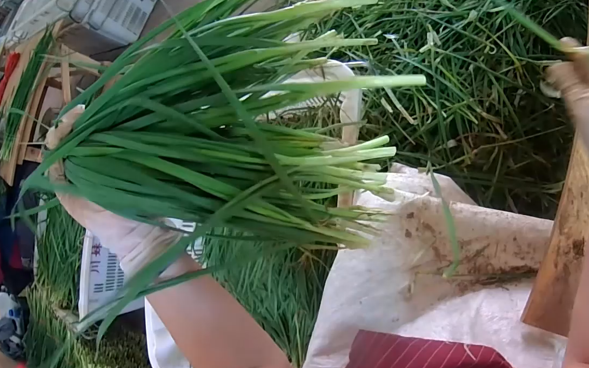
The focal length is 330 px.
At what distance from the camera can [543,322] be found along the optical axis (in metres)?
0.250

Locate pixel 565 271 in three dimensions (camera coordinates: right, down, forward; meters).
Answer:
(0.278, 0.087, 0.250)

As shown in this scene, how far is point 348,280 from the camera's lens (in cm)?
38.2

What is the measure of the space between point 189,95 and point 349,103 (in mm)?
336

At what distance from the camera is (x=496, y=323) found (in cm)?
29.7

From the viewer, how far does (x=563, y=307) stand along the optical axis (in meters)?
0.245

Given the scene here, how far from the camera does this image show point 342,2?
0.211 meters

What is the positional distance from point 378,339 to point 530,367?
0.177 metres

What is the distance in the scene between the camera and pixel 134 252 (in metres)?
0.237

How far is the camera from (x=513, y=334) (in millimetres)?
279

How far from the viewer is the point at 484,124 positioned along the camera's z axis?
49.7 cm

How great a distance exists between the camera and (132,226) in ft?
0.786

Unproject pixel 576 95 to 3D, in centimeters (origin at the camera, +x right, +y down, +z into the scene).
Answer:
(23.1, -8.6, 19.9)

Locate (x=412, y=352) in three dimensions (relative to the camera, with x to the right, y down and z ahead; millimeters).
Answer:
(92, 138, 233)
